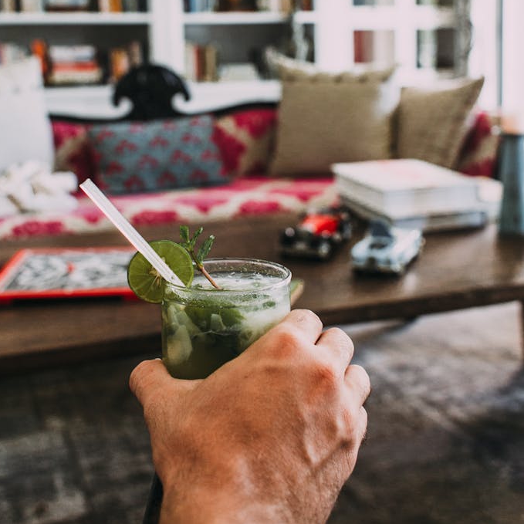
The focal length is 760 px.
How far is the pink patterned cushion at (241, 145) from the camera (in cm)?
320.1
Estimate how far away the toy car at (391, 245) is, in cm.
146.1
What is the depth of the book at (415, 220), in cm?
180.6
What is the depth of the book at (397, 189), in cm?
180.0
